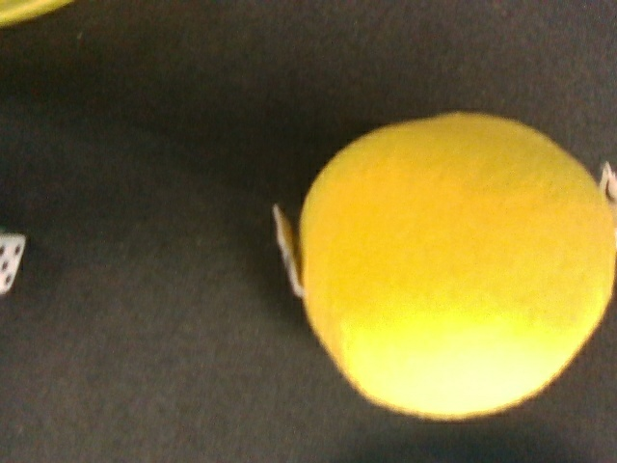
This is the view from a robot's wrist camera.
Query: Tell me the distance between point (9, 415) and point (466, 220). Use m.
Result: 0.141
Query: Tell me the distance between point (34, 15) and point (506, 109). Use m.
Result: 0.137
Query: Tell me the distance between point (159, 229) and point (13, 363). Use m.
Result: 0.056
Query: For this photo, is point (466, 220) or point (13, 363) closer to the camera?
Result: point (466, 220)
Query: Is point (34, 15) nearer than 0.4 metres to the camera or not?
Result: yep
